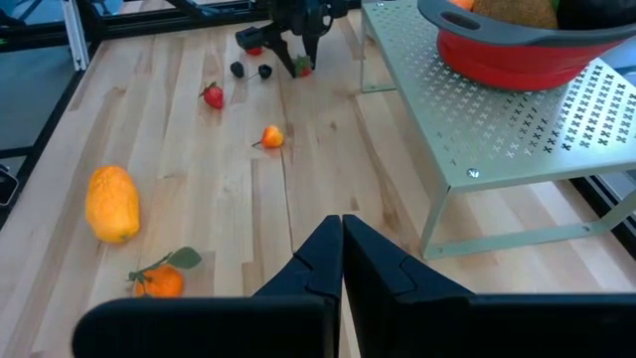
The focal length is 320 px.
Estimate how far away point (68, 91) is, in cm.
58.2
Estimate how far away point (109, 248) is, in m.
0.38
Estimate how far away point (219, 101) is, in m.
0.52
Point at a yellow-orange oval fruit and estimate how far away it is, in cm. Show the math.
Pixel: (111, 195)
Opposite edges: (112, 166), (112, 243)
Apparent size = 243 - 166 = 77 px
Actual size: about 9.5 cm
Distance from the camera = focal length * actual size / apparent size = 320 * 9.5 / 77 = 39.5 cm
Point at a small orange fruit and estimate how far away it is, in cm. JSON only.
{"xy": [162, 284], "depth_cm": 32.2}
